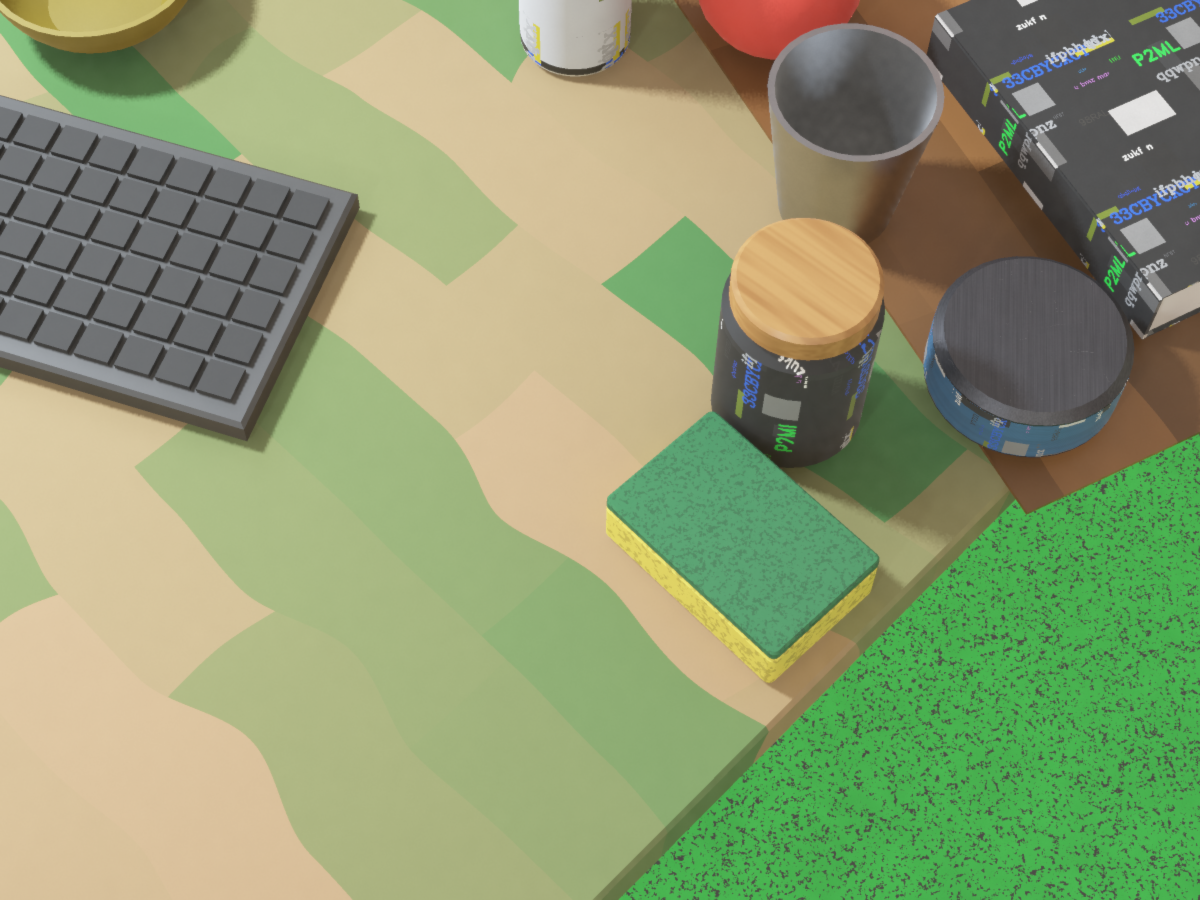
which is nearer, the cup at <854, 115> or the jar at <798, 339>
The jar is closest.
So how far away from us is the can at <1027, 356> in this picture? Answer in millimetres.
About 846 mm from the camera.
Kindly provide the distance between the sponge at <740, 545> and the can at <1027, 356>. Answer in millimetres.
150 mm
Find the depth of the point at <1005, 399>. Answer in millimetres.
It's 836 mm away.
